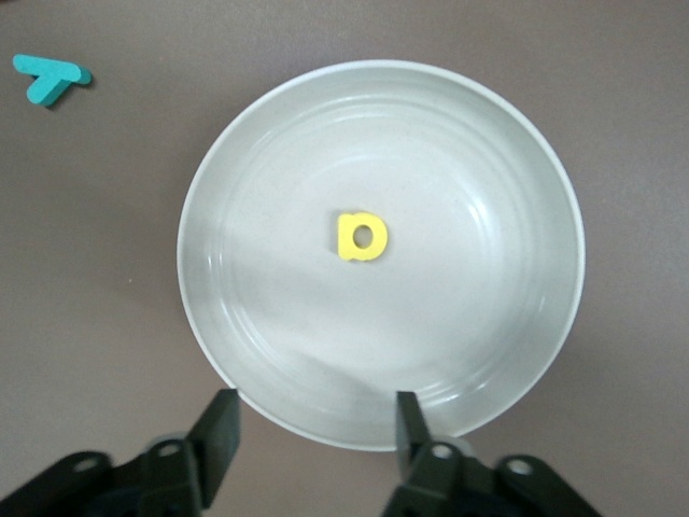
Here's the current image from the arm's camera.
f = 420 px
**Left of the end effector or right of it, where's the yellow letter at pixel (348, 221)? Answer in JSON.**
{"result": "right"}

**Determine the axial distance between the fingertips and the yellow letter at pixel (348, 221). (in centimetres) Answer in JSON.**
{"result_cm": 5.9}

